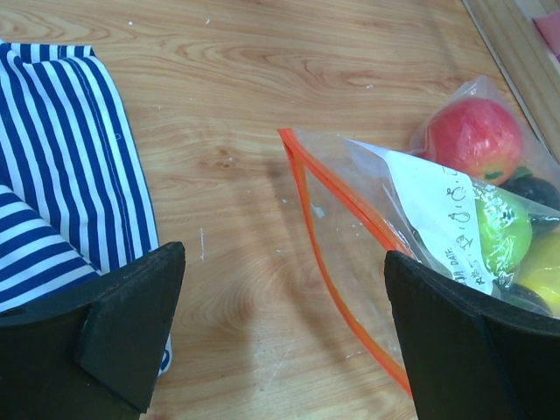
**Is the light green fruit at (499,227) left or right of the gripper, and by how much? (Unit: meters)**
right by 0.144m

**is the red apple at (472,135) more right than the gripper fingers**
yes

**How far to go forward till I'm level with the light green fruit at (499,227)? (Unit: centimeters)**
roughly 6.1cm

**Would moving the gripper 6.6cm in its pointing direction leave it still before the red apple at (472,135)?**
yes

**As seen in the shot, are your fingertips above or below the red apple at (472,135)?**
below

